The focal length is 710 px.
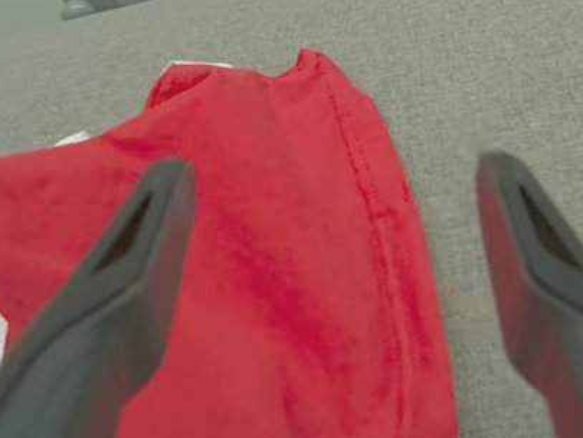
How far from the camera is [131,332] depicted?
0.085 m

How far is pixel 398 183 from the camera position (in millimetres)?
251

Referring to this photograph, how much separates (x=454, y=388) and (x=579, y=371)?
13.3cm

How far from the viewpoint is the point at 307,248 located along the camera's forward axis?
23.0 cm

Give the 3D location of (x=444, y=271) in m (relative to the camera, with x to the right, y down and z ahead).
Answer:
(0.049, 0.016, 0.229)

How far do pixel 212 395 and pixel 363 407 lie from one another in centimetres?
4.1

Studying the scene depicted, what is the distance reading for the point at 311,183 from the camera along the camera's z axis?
253 millimetres

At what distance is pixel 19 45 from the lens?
45.0 cm

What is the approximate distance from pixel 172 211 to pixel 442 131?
0.626 ft

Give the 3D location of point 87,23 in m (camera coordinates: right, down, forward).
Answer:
(-0.130, -0.125, 0.444)

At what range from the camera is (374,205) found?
0.811ft

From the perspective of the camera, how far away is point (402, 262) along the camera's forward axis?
0.750 ft

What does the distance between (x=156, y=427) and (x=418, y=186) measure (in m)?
0.119

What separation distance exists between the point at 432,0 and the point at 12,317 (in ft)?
0.775

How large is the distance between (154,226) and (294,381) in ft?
0.404

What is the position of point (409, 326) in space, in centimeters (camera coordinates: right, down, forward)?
(3.5, 3.1, 21.2)

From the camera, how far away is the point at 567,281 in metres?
0.084

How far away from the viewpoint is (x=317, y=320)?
21.8 centimetres
